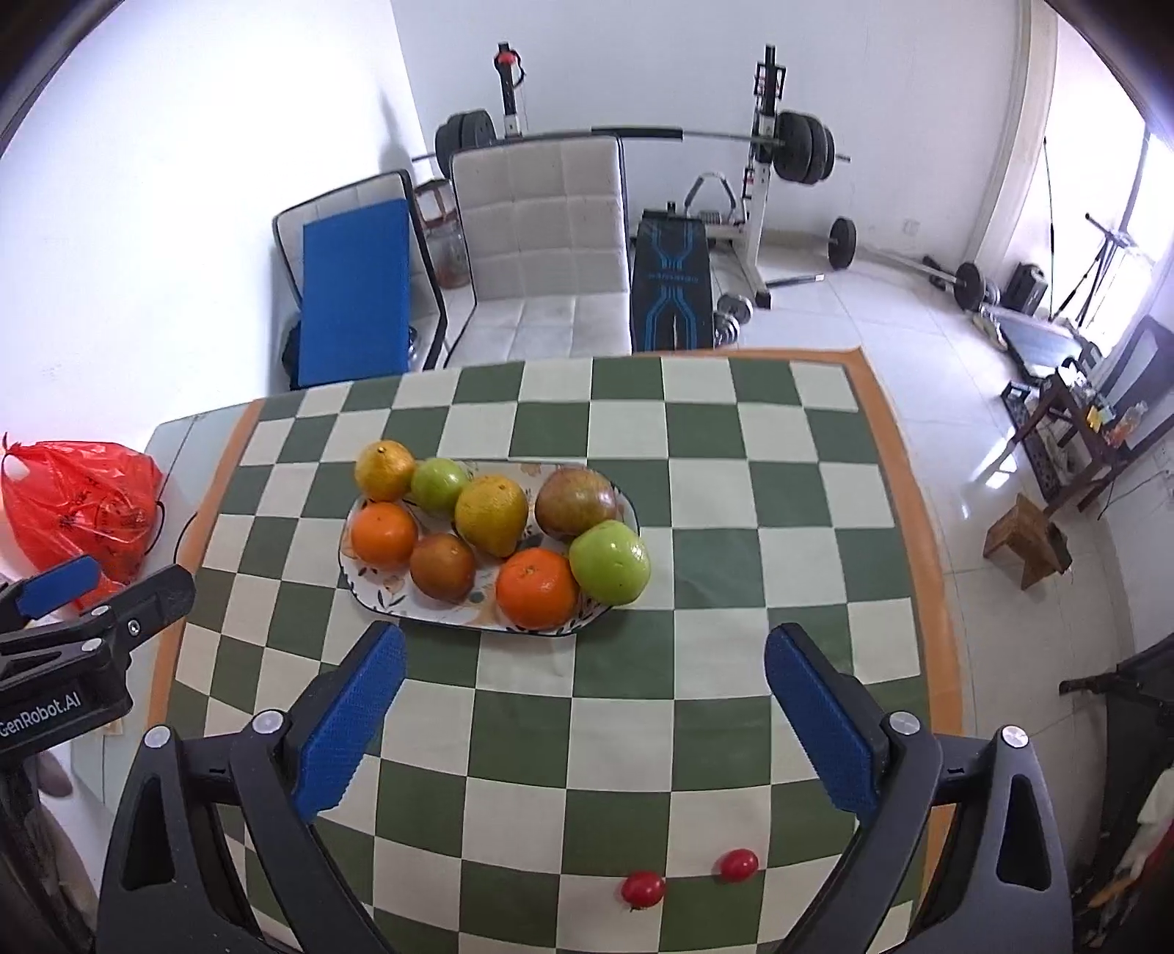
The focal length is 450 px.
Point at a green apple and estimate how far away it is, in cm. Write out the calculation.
Position in the image: (609, 558)
Endpoints: (590, 529), (633, 600)
Apparent size = sqrt((633 - 590)^2 + (600 - 529)^2) = 83 px
Real size: about 5.8 cm
Depth = focal length * real size / apparent size = 450 * 5.8 / 83 = 31.4 cm
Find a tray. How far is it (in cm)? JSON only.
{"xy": [389, 594], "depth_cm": 37.1}
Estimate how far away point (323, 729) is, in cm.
6.4
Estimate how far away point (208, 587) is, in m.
0.398
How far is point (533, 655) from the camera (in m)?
0.349
